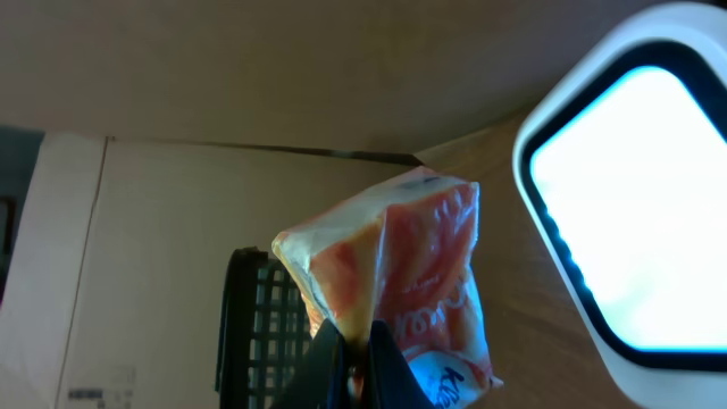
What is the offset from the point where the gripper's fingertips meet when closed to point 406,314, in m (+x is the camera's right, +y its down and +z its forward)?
(0.013, -0.004, 0.009)

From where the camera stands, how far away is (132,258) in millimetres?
871

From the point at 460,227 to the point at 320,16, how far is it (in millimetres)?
145

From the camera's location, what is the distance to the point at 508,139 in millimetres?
314

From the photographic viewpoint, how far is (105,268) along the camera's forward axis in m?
0.856

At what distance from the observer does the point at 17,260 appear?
83.0 centimetres

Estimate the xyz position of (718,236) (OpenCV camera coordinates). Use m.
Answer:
(0.080, 0.007, 0.081)

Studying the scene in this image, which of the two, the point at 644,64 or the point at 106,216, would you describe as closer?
the point at 644,64

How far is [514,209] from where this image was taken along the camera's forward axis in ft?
0.974

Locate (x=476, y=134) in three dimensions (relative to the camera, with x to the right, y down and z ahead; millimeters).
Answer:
(119, -70, 375)

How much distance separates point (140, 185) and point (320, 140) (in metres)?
0.621

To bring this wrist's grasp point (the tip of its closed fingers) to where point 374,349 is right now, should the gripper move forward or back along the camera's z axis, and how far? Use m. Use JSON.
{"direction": "back", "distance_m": 0.020}

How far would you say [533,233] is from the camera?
269mm

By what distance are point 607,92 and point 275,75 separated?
23.6 cm

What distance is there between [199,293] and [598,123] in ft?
3.108

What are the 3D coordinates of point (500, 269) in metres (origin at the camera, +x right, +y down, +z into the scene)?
(0.118, 0.056, 0.310)

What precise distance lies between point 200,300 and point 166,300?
77 mm

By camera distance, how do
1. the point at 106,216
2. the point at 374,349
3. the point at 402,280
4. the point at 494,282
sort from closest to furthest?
the point at 374,349
the point at 402,280
the point at 494,282
the point at 106,216

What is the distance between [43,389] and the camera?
0.805 meters

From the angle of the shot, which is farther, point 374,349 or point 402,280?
point 402,280

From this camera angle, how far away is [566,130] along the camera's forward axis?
0.114 m

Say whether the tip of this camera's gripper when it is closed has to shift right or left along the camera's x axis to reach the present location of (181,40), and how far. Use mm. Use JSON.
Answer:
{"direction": "left", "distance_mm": 116}

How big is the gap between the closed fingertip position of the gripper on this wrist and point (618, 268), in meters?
0.079

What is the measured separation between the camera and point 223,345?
47.6 centimetres

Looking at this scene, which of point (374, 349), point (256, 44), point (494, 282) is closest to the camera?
point (374, 349)

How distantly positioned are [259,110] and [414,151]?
227 mm

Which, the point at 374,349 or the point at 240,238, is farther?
the point at 240,238
